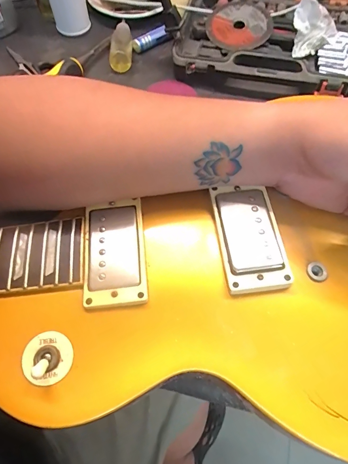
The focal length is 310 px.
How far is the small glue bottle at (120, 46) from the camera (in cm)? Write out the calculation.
Endpoints: (122, 20), (120, 73)
Real size ≈ 7.4 cm
Size in pixels = √((122 - 120)² + (73 - 20)²) = 53 px
Depth = focal length × real size / size in pixels = 310 × 7.4 / 53 = 43.3 cm
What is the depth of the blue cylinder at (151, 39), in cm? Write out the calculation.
Endpoints: (133, 49), (167, 32)
Real size ≈ 5.4 cm
Size in pixels = √((167 - 133)² + (49 - 32)²) = 38 px
Depth = focal length × real size / size in pixels = 310 × 5.4 / 38 = 44.1 cm
